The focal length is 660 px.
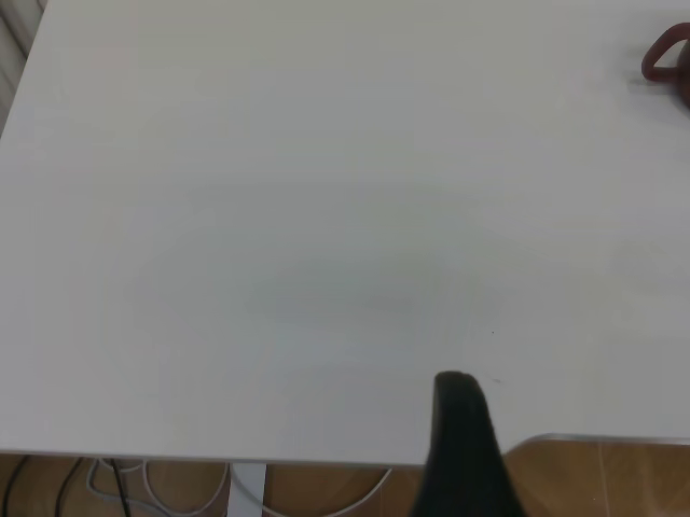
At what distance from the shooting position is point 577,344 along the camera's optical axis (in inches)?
18.40

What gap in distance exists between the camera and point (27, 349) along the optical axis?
46.9cm

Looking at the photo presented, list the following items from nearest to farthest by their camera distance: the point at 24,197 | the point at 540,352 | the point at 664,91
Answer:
the point at 540,352 → the point at 24,197 → the point at 664,91

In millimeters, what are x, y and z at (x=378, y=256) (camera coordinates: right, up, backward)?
(20, 7, -501)

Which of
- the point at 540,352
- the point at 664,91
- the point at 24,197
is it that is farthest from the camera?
the point at 664,91

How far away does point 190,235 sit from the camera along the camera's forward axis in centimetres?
50.9

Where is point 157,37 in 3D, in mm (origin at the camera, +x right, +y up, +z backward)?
(-175, 207, -599)

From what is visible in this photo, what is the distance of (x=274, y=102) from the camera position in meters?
0.57

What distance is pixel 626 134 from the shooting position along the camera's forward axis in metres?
0.55

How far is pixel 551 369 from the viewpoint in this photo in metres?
0.46

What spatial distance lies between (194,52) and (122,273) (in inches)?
8.68

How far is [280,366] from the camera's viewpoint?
0.46 m

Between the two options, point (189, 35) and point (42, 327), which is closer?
point (42, 327)

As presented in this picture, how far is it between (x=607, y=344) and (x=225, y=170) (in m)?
0.32

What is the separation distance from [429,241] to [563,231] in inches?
4.06

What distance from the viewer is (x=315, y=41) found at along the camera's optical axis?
1.959 ft

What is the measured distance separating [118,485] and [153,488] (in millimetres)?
66

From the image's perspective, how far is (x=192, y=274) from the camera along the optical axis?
1.622ft

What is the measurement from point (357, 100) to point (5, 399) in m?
0.35

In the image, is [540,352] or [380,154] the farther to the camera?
[380,154]

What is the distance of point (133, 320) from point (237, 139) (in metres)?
0.17

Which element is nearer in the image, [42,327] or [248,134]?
[42,327]

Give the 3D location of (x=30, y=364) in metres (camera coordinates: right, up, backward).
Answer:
(-0.224, -0.069, -0.464)
